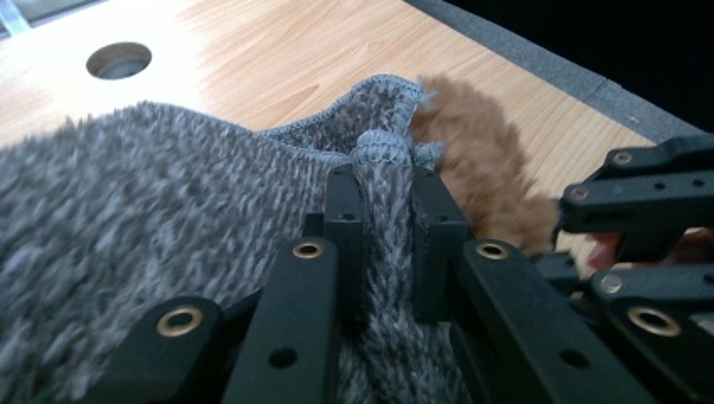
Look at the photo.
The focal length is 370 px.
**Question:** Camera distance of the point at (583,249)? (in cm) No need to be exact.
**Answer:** 23

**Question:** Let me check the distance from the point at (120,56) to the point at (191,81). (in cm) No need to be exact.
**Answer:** 7

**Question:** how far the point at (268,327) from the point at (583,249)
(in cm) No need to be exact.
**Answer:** 24

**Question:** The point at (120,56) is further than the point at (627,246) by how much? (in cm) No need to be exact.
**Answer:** 16

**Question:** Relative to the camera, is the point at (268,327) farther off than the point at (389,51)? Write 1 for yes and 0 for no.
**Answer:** 0

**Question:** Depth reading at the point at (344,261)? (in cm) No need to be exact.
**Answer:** 9

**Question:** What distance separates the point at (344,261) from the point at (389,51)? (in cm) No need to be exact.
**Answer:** 29

